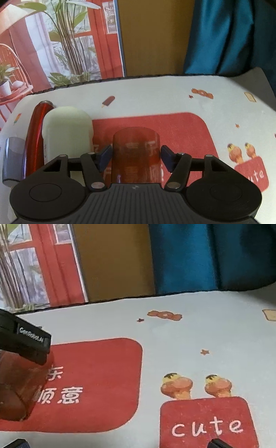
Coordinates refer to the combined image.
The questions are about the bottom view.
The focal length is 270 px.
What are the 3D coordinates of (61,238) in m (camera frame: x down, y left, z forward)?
(-0.276, 0.204, 0.691)

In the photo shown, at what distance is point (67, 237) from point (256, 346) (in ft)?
1.872

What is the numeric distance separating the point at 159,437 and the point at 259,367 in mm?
158

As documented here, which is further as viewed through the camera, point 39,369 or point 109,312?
point 109,312

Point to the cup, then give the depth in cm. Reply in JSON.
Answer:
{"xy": [12, 392], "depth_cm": 26.5}

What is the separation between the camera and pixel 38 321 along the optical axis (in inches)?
20.12

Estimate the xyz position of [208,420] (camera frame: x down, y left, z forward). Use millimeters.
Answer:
(81, -71, 251)

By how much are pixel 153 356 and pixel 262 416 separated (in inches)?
6.43

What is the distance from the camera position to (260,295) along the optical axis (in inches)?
18.92

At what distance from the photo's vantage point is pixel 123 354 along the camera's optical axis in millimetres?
370

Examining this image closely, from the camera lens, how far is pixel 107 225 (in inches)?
22.66

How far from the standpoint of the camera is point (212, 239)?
458 mm

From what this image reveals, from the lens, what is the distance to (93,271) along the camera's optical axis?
2.297 ft

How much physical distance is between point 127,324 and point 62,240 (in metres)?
0.403

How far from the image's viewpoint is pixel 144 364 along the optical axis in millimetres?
344

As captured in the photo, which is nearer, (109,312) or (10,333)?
(10,333)

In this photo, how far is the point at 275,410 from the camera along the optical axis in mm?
248

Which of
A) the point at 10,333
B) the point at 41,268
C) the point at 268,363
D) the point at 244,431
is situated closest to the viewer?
the point at 10,333
